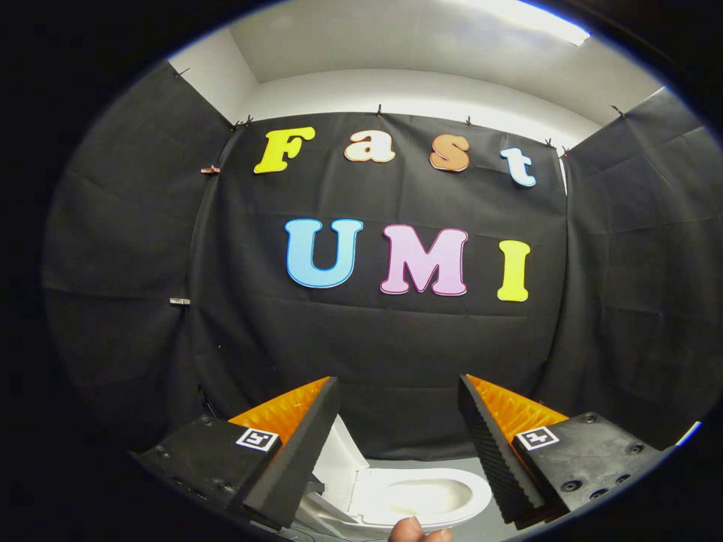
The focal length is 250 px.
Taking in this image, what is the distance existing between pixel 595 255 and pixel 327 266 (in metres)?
1.206

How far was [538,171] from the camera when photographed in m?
0.956

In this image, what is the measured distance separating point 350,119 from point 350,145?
218mm

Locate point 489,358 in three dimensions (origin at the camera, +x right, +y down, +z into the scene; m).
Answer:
(0.527, 0.428, 0.878)

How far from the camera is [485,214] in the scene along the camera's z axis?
3.128 ft

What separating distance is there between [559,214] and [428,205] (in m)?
0.718

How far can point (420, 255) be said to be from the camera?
0.944 meters

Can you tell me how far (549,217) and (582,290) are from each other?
0.445 metres

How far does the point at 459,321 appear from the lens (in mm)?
902

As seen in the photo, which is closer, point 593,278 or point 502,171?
point 593,278

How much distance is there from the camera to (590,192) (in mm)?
763

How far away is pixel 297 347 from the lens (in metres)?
0.920

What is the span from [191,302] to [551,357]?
1743mm

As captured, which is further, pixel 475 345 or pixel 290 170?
pixel 290 170

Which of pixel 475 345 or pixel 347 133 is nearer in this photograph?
pixel 475 345

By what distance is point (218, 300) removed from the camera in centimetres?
96.7

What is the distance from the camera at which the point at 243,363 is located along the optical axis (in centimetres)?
95.4

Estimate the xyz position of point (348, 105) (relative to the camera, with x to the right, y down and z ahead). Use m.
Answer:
(-0.122, -1.026, 1.048)

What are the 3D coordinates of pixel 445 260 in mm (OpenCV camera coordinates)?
(331, -52, 939)

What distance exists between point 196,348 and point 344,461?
0.876 m

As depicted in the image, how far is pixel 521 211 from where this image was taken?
94.7cm
